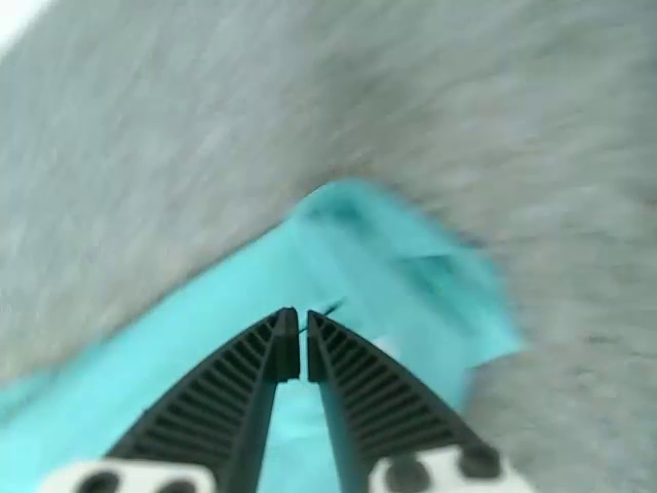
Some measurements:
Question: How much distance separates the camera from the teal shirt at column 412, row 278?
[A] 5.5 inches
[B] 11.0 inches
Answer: B

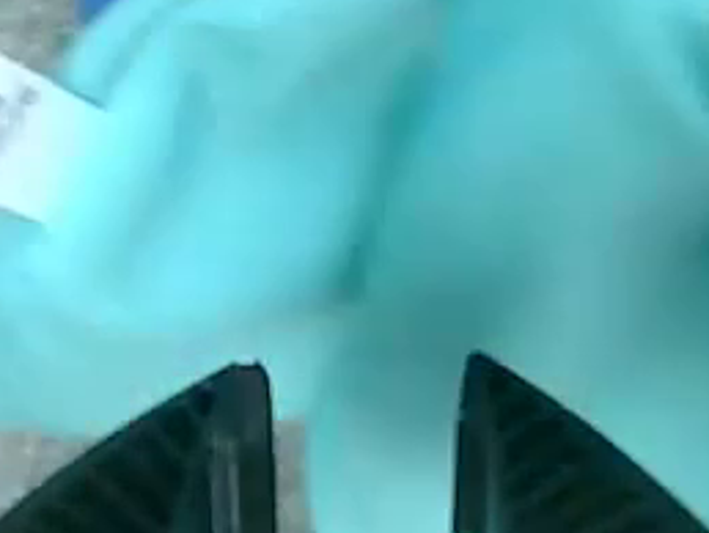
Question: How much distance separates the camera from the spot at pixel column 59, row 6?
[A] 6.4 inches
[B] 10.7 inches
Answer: A

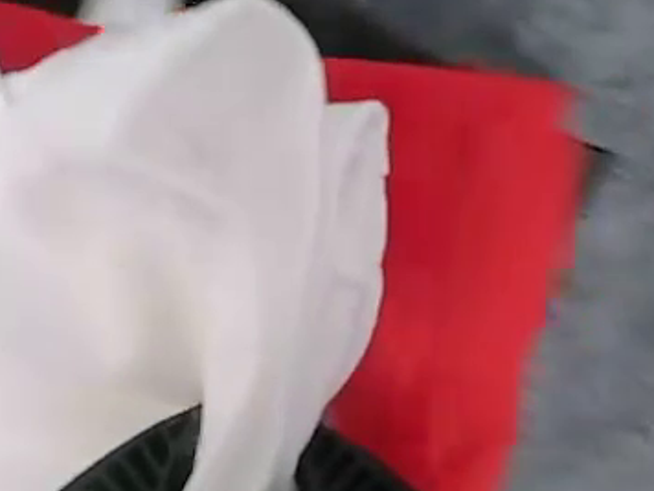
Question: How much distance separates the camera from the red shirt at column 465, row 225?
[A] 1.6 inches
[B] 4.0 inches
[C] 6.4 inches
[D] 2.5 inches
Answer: C

